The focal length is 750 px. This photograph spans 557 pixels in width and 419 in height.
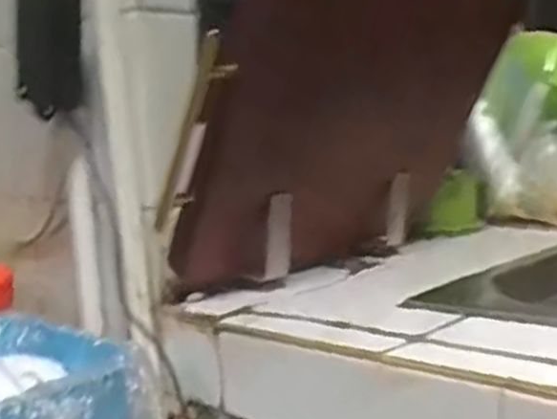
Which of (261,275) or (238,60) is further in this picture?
(261,275)

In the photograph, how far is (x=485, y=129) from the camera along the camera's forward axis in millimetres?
865

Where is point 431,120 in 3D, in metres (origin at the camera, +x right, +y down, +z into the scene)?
(0.134, -0.078, 0.686)

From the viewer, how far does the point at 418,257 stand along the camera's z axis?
740mm

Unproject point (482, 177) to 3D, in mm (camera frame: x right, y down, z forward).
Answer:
(228, -35, 874)

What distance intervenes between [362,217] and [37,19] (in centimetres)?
32.5

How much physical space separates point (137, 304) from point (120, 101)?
157mm

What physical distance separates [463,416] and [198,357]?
0.221 metres

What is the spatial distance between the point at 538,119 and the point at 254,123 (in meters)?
0.408

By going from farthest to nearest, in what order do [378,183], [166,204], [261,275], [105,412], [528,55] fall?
[528,55]
[378,183]
[261,275]
[166,204]
[105,412]

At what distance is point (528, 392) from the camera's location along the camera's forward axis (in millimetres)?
380

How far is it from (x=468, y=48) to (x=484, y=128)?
20.4 centimetres

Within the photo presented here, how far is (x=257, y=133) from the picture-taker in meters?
0.544

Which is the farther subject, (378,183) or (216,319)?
(378,183)

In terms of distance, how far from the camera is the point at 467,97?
28.23 inches

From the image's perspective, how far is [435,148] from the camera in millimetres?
715

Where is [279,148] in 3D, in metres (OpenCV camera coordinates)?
(0.000, -0.045, 0.568)

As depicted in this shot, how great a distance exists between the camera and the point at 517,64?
0.826 m

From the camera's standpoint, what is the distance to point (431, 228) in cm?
81.6

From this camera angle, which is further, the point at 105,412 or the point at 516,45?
the point at 516,45

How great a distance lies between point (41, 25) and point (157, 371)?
28.8cm

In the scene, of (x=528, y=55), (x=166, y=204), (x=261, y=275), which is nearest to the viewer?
(x=166, y=204)

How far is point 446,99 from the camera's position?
69.2 cm
